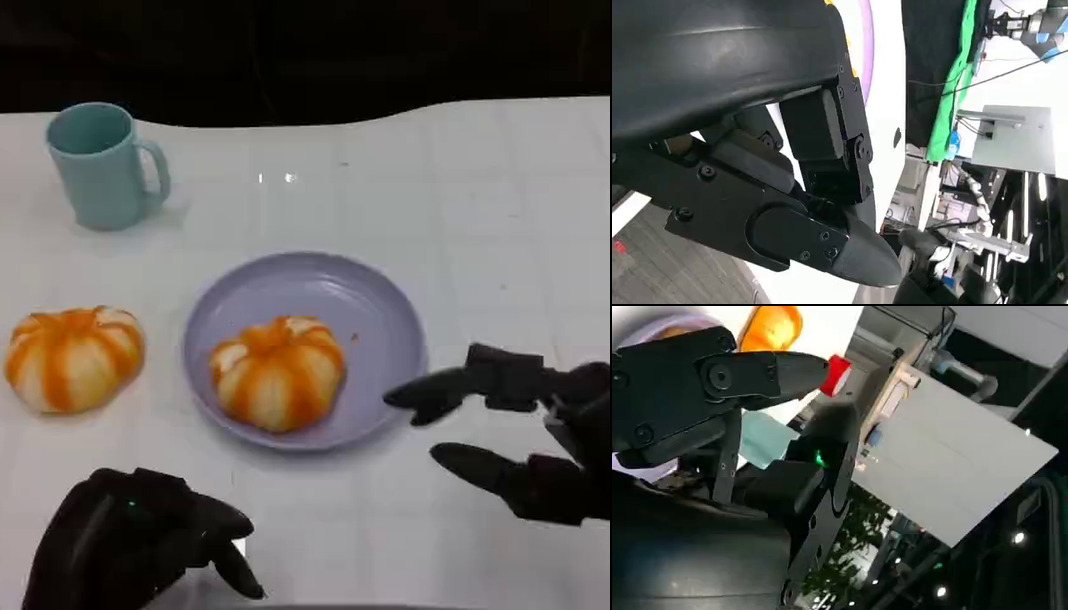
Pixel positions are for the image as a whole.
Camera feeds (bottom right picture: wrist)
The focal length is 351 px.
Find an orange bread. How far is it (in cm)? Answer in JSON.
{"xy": [772, 320], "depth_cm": 42.1}
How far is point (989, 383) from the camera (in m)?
2.079
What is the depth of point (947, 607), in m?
3.970
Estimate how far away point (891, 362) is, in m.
1.746
